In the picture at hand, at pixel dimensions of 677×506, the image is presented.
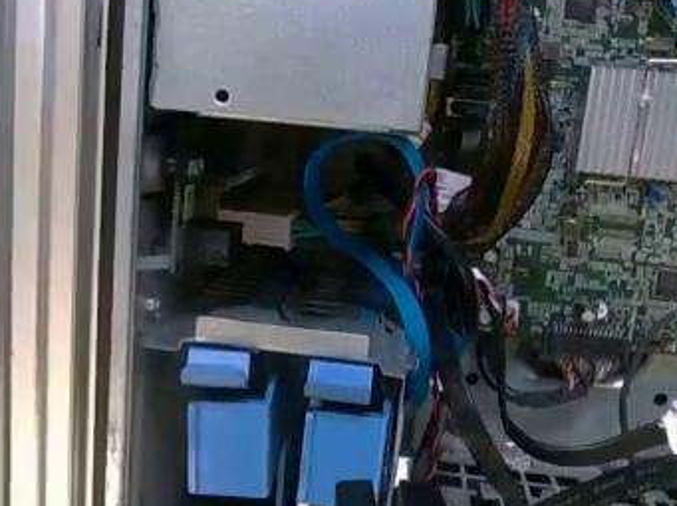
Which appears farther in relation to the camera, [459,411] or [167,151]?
[459,411]

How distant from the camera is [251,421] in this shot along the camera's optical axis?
0.200 meters

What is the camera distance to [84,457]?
15.14 inches

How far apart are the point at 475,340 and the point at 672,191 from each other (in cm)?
9.8

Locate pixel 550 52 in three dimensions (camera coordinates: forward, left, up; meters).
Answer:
(0.306, -0.082, 0.077)

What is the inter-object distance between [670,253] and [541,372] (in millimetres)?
71

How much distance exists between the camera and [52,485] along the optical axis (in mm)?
384

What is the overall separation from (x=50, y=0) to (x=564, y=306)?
0.844 ft

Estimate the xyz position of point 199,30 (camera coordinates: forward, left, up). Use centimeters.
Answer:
(17.5, 3.1, 5.0)

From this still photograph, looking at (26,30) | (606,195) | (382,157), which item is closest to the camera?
(382,157)

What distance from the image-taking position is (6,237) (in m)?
0.363

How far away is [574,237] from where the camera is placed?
317mm

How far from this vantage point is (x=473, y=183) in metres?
0.258

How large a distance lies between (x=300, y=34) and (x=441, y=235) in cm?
9.2

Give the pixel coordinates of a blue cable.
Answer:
[350,241]

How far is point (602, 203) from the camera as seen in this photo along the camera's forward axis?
315mm

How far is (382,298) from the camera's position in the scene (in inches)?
9.41

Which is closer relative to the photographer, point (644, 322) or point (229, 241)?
point (229, 241)
